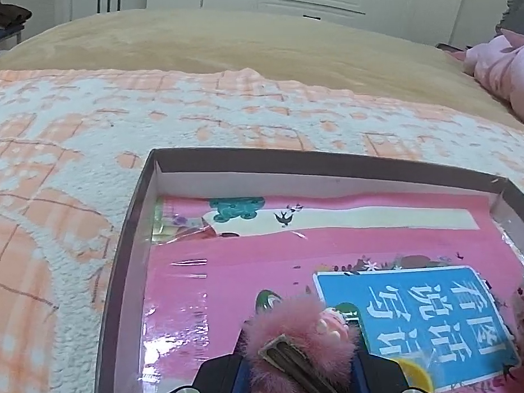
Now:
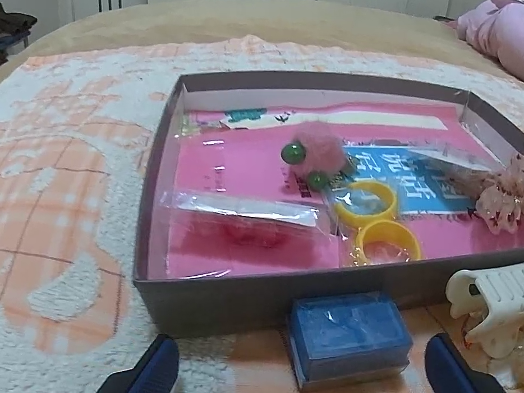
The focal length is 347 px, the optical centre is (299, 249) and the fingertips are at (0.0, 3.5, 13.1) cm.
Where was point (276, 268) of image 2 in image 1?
out of view
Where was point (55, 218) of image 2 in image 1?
out of view
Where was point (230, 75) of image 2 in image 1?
[220, 152]
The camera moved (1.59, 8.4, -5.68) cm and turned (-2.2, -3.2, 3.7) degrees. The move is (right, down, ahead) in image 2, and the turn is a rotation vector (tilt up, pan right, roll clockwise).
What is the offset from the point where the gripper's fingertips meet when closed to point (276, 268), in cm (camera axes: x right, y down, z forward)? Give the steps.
Match in image 1: out of view, so can't triangulate
Depth by eye ≈ 17.1 cm
Right of the camera = (x − centre x) × depth / focal length = (276 − 299) × 17.1 / 347 = -1.1 cm
Down from the camera = (y − centre y) × depth / focal length = (268 − 249) × 17.1 / 347 = 0.9 cm
From the fingertips = (right, down, depth) − fingertips = (-1.1, 0.9, 17.1) − (0.0, 3.5, 13.1) = (-1.1, -2.6, 4.0) cm
If I closed now, would that point be between the fingertips? no
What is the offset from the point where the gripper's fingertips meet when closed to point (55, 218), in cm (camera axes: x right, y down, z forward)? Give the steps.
Match in image 1: out of view, so can't triangulate
Depth by eye ≈ 17.5 cm
Right of the camera ≈ -15.1 cm
Down from the camera ≈ -1.9 cm
From the fingertips = (right, down, depth) − fingertips = (-15.1, -1.9, 17.5) − (0.0, 3.5, 13.1) = (-15.1, -5.4, 4.4) cm
If I closed now, would that point be between the fingertips? no
